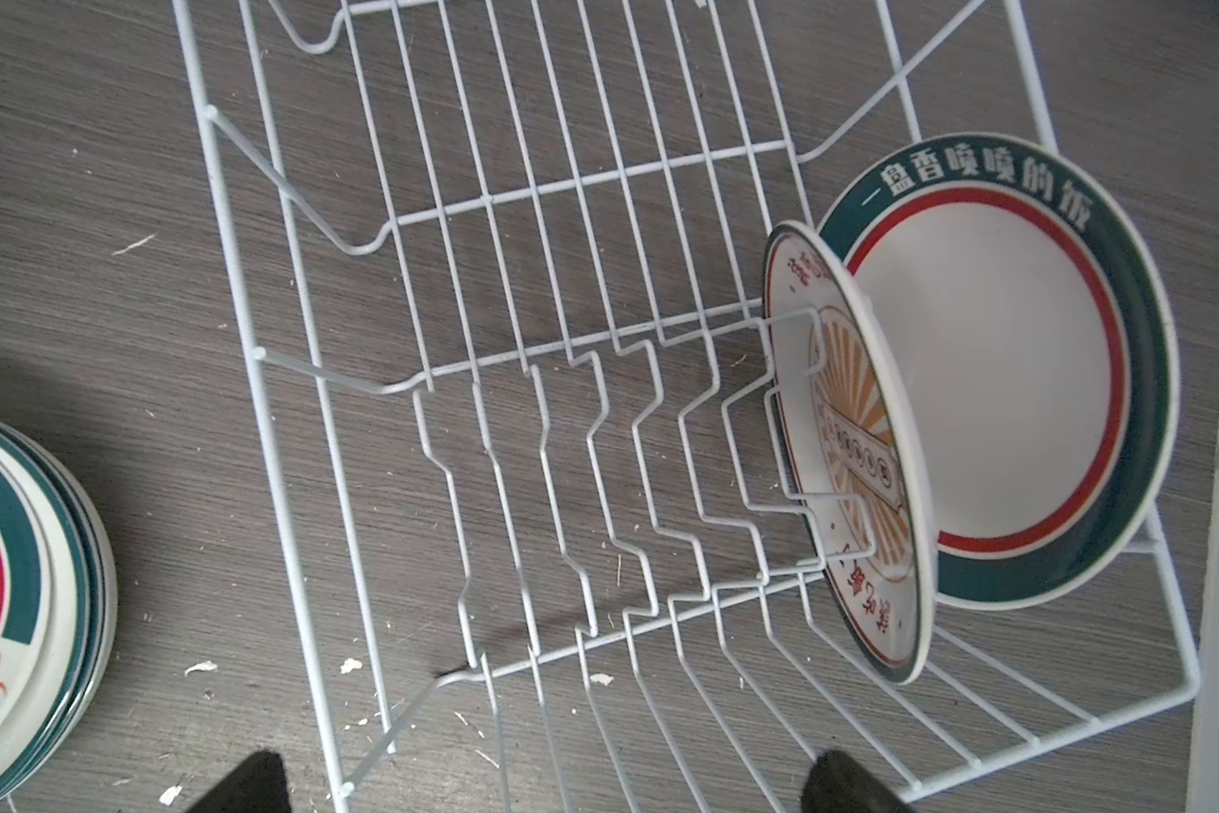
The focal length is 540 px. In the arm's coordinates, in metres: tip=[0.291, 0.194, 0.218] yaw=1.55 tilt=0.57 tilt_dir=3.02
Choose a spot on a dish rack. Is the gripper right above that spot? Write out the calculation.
Dish rack: at (567, 230)
Going straight down, the gripper lands at: (536, 606)
Gap right in the image ≈ 0.016 m
Gap up in the image ≈ 0.200 m
Image right, in the arm's axes = (cos(yaw), sin(yaw)) = (cos(1.55), sin(1.55)) = (0.021, 1.000)
Image up, in the arm's axes = (-sin(yaw), cos(yaw)) = (-1.000, 0.021)
Move = gap right · image right + gap up · image up = 0.016 · (0.021, 1.000) + 0.200 · (-1.000, 0.021) = (-0.200, 0.020) m
New position = tip + move = (0.291, 0.194) + (-0.200, 0.020) = (0.091, 0.214) m
Length of the move = √((-0.200)² + 0.020²) = 0.201 m
Lined up (within 0.02 m)? 0.201 ≥ 0.02, so no
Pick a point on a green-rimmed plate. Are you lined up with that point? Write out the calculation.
Green-rimmed plate: at (1003, 379)
Going straight down, the gripper lands at: (536, 606)
Gap right in the image ≈ 0.172 m
Gap up in the image ≈ 0.093 m
Image right, in the arm's axes = (cos(yaw), sin(yaw)) = (cos(1.55), sin(1.55)) = (0.021, 1.000)
Image up, in the arm's axes = (-sin(yaw), cos(yaw)) = (-1.000, 0.021)
Move = gap right · image right + gap up · image up = 0.172 · (0.021, 1.000) + 0.093 · (-1.000, 0.021) = (-0.089, 0.174) m
New position = tip + move = (0.291, 0.194) + (-0.089, 0.174) = (0.202, 0.368) m
Length of the move = √((-0.089)² + 0.174²) = 0.195 m
Lined up (within 0.02 m)? 0.195 ≥ 0.02, so no
